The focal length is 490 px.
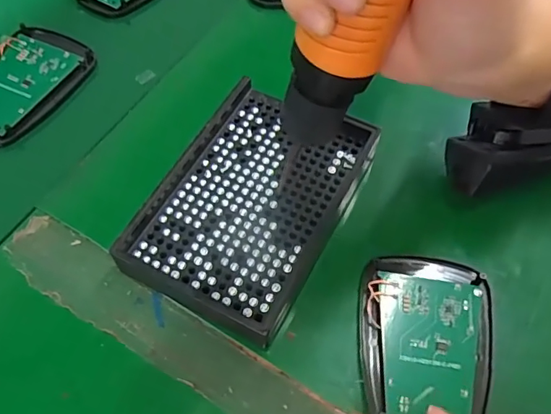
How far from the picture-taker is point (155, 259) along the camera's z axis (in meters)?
0.25

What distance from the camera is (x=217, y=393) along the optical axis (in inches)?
9.10

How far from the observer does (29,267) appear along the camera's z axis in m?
0.27

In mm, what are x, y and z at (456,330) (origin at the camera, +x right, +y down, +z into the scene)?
(89, 61, 242)

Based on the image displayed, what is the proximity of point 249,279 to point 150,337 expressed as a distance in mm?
59

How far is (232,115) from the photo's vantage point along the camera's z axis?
0.995 feet

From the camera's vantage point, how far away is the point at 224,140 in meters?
0.29

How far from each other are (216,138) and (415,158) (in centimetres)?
12.0

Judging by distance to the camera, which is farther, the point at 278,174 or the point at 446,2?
the point at 278,174

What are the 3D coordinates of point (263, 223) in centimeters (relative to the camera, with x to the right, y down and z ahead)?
(-0.7, 0.9, 26.3)

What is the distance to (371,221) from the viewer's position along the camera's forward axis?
1.010 ft

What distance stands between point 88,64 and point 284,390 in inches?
10.06

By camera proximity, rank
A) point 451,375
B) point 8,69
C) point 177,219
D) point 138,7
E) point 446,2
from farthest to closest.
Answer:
1. point 138,7
2. point 8,69
3. point 177,219
4. point 451,375
5. point 446,2

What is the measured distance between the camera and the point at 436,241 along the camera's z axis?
29.2 centimetres

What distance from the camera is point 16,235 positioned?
10.81 inches

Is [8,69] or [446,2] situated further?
[8,69]

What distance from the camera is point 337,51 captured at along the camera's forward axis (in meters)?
0.17

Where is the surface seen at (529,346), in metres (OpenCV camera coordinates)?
(0.128, 0.070, 0.248)

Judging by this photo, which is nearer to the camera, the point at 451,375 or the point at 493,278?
the point at 451,375

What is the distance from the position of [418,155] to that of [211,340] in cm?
16.3

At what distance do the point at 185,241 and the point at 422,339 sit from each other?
12.9 cm

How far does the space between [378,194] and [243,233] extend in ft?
0.32

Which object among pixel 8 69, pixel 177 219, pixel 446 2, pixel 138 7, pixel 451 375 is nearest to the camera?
pixel 446 2
